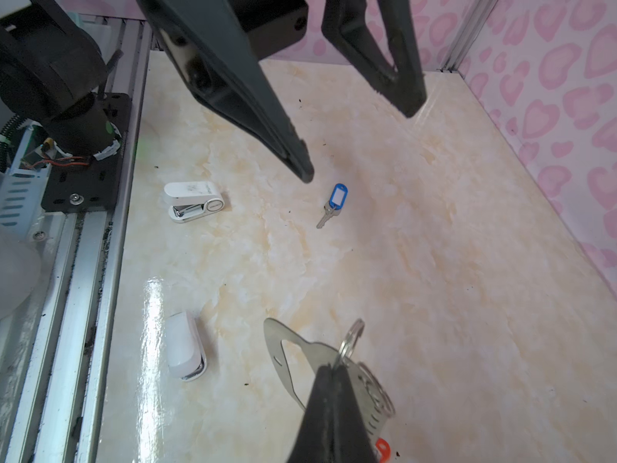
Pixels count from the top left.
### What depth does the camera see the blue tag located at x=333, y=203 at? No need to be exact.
around 389 mm

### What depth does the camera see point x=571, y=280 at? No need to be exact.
around 386 mm

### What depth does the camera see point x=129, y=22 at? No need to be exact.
around 540 mm

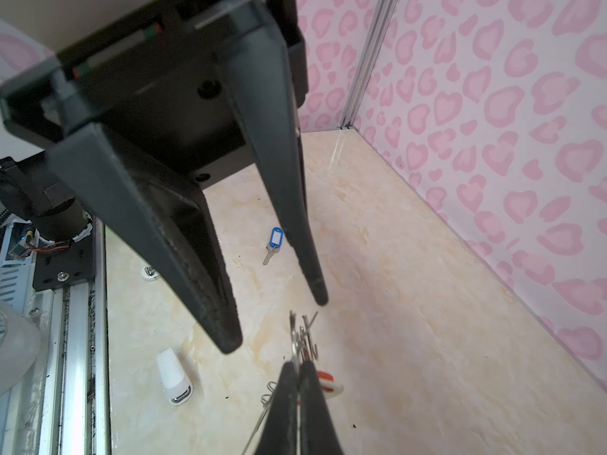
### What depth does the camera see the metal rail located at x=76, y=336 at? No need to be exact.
around 331 mm

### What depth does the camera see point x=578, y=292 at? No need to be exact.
around 487 mm

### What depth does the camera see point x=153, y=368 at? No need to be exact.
around 329 mm

